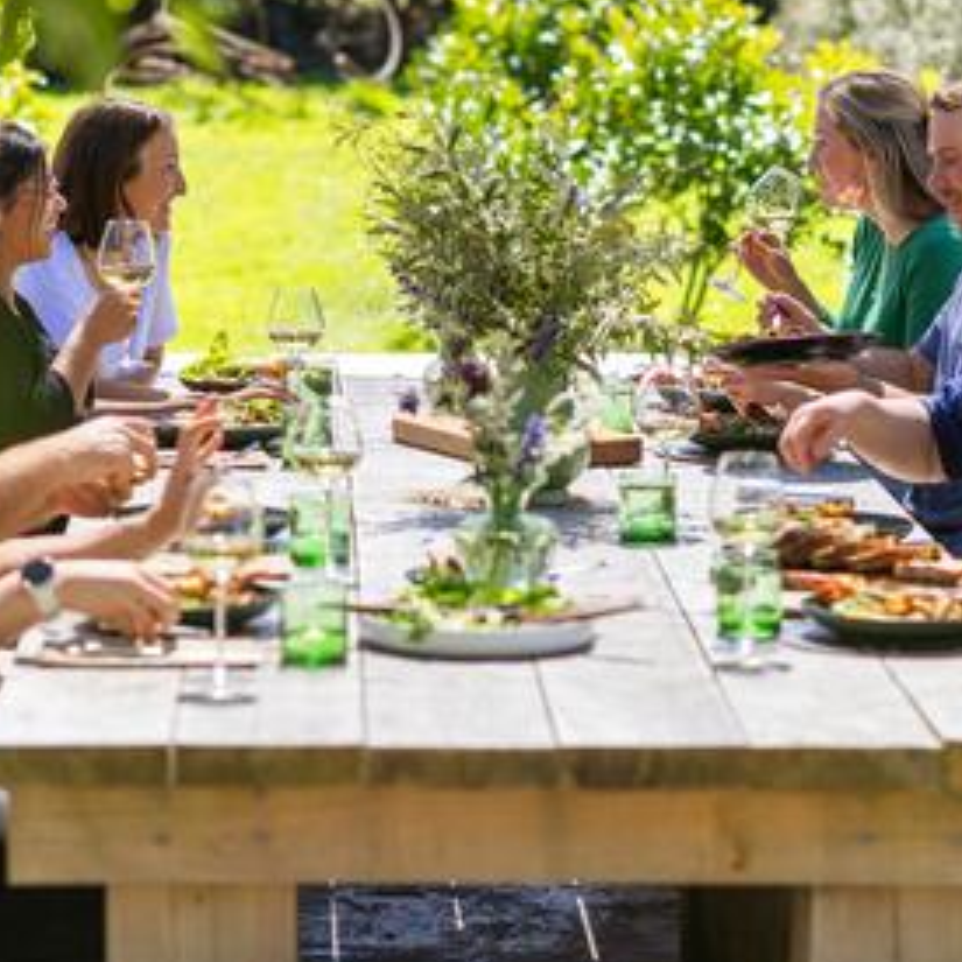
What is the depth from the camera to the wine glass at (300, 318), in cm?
590.2
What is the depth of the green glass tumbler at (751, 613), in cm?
393.9
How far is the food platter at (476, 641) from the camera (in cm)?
395.3
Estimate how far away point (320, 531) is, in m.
4.371
